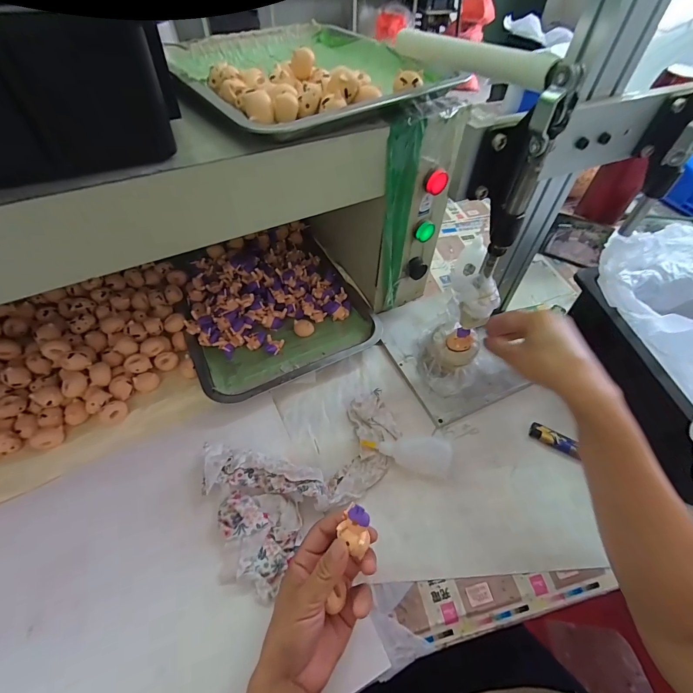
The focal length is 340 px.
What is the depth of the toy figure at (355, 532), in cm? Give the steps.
Edges: (354, 503), (357, 560)
Physical size ≈ 4.8 cm
Apparent size = sqrt((357 - 354)^2 + (560 - 503)^2) = 57 px
Depth = focal length * physical size / apparent size = 340 * 4.8 / 57 = 28.6 cm
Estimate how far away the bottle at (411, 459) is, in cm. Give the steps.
Edges: (359, 443), (452, 458)
Physical size ≈ 11.1 cm
Apparent size = sqrt((452 - 359)^2 + (458 - 443)^2) = 94 px
Depth = focal length * physical size / apparent size = 340 * 11.1 / 94 = 40.1 cm
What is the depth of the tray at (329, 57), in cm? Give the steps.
Edges: (165, 43), (467, 77)
Physical size ≈ 34.9 cm
Apparent size = sqrt((467 - 165)^2 + (77 - 43)^2) = 304 px
Depth = focal length * physical size / apparent size = 340 * 34.9 / 304 = 39.0 cm
